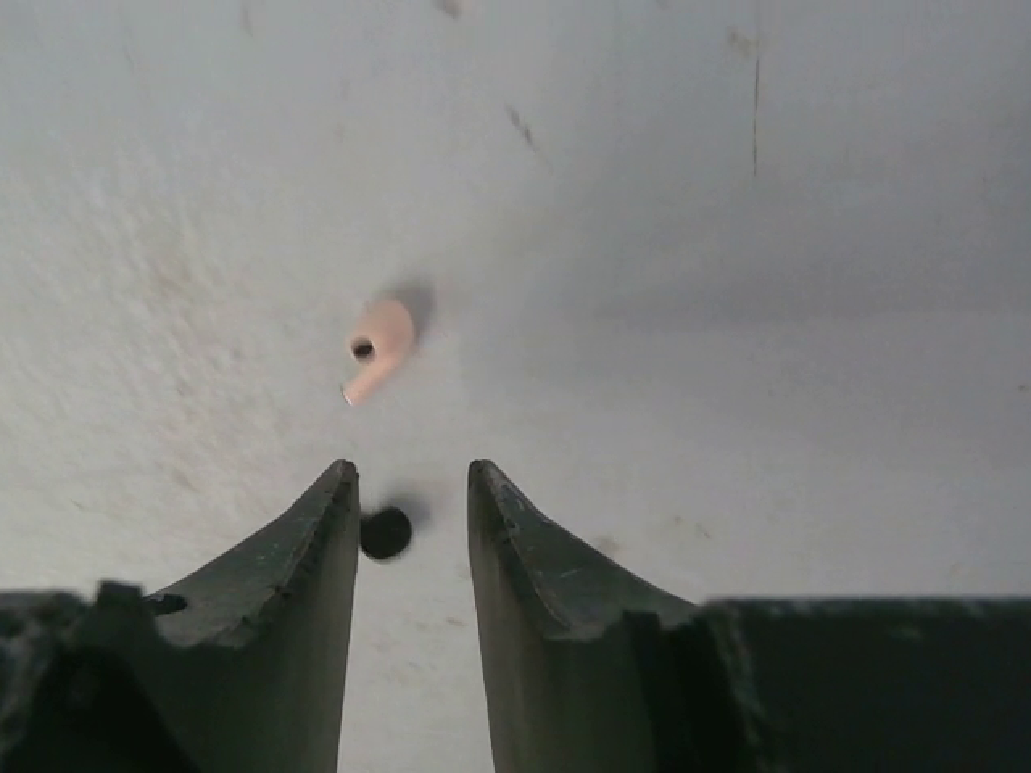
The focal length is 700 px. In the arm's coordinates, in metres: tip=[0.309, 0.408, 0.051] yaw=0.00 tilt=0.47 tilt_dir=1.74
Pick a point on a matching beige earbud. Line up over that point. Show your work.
Matching beige earbud: at (380, 342)
Going straight down, the gripper lands at: (424, 390)
Gap right in the image ≈ -0.010 m
Gap up in the image ≈ 0.019 m
Image right, in the arm's axes = (cos(yaw), sin(yaw)) = (cos(0.00), sin(0.00)) = (1.000, 0.000)
Image up, in the arm's axes = (-sin(yaw), cos(yaw)) = (0.000, 1.000)
Move = gap right * image right + gap up * image up = -0.010 * (1.000, 0.000) + 0.019 * (0.000, 1.000) = (-0.010, 0.019) m
Target = tip + move = (0.309, 0.408) + (-0.010, 0.019) = (0.299, 0.427) m
Length of the move = sqrt((-0.010)^2 + 0.019^2) = 0.021 m
Lined up before the move (within 0.02 m)? 0.021 >= 0.02, so no
